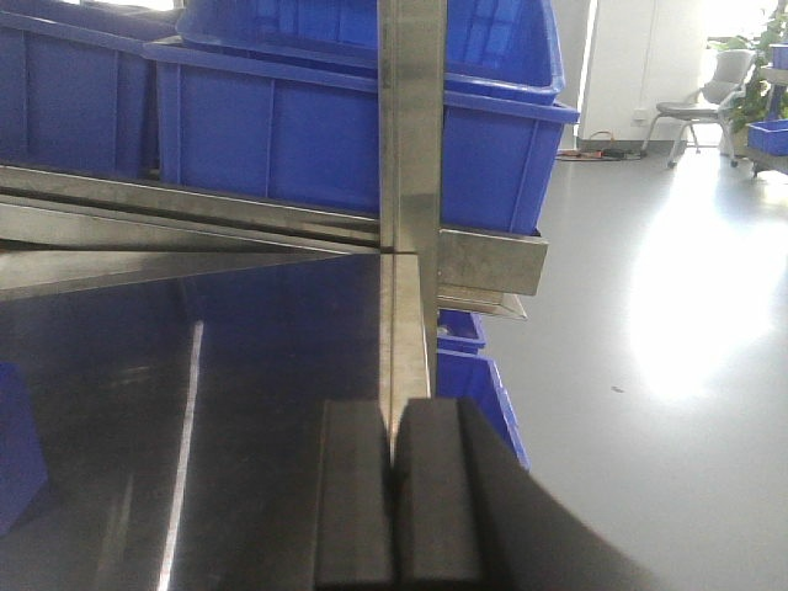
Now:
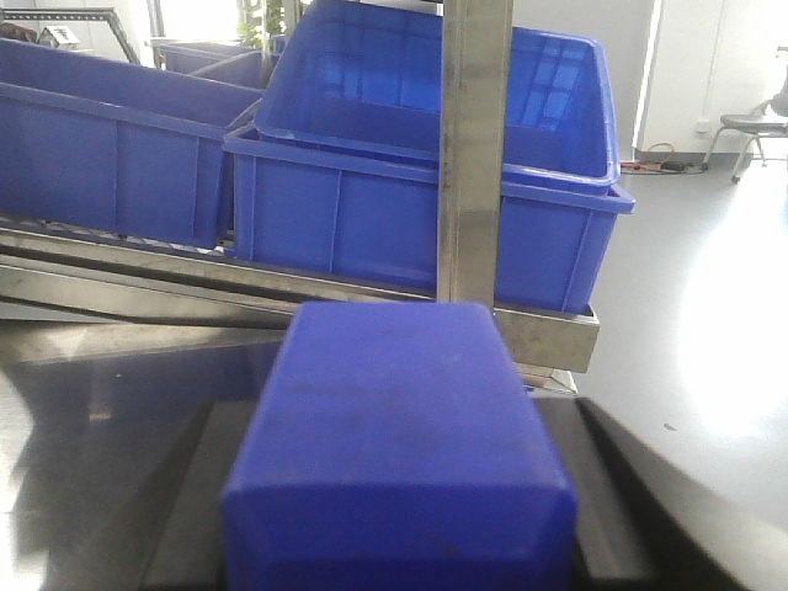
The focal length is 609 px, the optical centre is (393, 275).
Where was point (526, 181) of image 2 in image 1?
[470, 90]
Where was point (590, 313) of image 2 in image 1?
[538, 234]
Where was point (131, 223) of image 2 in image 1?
[44, 150]
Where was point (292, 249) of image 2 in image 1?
[224, 171]
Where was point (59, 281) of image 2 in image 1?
out of view
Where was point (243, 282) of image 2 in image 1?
[169, 208]
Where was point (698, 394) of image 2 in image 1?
[643, 359]
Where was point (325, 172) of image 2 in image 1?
[257, 84]
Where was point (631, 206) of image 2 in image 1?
[576, 112]
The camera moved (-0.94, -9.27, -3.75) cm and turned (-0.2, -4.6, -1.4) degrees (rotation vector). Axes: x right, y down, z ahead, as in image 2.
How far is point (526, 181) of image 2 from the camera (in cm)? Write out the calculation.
Same point in image 1: (470, 90)
Lens distortion: small
Corrected for the turn = (470, 90) rotated by (0.2, 4.6, 1.4) degrees = (525, 88)
Parallax in y = 88 - 181 = -93 px
Pixels from centre = 88 - 275 = -187 px
Depth = (focal length × move down - pixels from centre × move ahead) / parallax = (609 × (-9.27) - (-187) × (-3.75)) / (-93) = (-5645.43 - 701.25) / (-93) = -6346.68 / (-93) = 68.2 cm
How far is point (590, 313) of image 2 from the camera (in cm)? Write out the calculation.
Same point in image 1: (538, 234)
Lens distortion: small
Corrected for the turn = (538, 234) rotated by (0.2, 4.6, 1.4) degrees = (592, 235)
Parallax in y = 235 - 313 = -78 px
Pixels from centre = 235 - 275 = -40 px
Depth = (focal length × move down - pixels from centre × move ahead) / parallax = (609 × (-9.27) - (-40) × (-3.75)) / (-78) = (-5645.43 - 150) / (-78) = -5795.43 / (-78) = 74.3 cm
